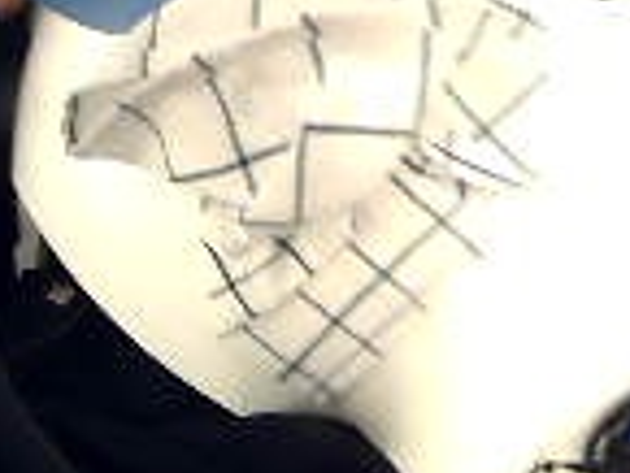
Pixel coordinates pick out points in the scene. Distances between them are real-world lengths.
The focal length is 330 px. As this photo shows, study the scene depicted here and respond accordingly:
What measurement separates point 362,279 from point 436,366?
0.329ft

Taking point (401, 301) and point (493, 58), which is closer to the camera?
point (493, 58)

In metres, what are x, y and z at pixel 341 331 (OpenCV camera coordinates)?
(0.015, 0.066, 0.241)

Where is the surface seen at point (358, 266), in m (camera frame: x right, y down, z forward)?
(0.027, 0.020, 0.221)

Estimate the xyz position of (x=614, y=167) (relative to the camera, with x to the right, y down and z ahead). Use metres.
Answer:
(0.206, -0.034, 0.164)

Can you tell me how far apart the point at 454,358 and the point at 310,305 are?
0.380ft

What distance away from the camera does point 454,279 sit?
0.22 m

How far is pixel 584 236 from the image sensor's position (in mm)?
194

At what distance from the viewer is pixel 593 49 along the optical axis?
5.44 inches

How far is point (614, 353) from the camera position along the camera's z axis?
220mm

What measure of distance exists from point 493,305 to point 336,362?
120 mm

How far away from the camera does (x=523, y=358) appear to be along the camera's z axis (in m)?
0.24

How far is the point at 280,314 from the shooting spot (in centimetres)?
24.4

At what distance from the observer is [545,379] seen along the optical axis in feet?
0.79

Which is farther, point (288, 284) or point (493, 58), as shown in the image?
point (288, 284)

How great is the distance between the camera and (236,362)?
0.27 m

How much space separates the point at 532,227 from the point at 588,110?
0.09m

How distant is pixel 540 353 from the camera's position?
233 millimetres

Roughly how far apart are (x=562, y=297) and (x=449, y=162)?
0.15 meters

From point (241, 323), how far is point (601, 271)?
27.4 cm

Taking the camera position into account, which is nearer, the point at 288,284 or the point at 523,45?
the point at 523,45
